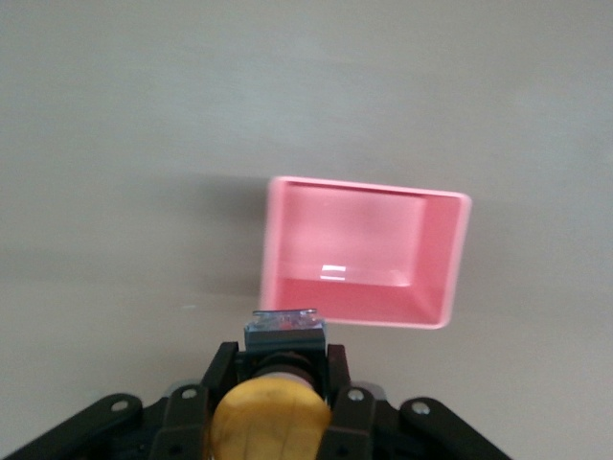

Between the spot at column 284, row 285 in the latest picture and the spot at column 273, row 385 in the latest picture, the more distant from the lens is the spot at column 284, row 285 in the latest picture.
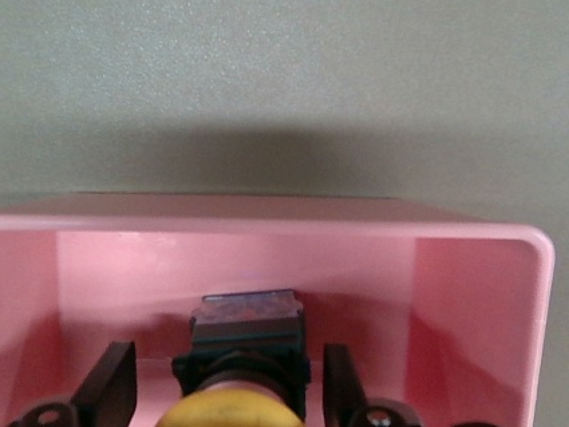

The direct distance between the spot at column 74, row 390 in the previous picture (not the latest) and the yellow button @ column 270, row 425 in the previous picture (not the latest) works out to 356 millimeters.
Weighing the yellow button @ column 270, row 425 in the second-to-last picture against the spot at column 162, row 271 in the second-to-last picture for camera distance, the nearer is the yellow button @ column 270, row 425 in the second-to-last picture.
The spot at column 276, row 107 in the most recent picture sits 179 millimeters from the camera.
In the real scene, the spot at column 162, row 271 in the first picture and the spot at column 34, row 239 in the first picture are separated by 116 millimeters, point to point.
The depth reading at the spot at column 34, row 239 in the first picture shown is 331 millimeters.
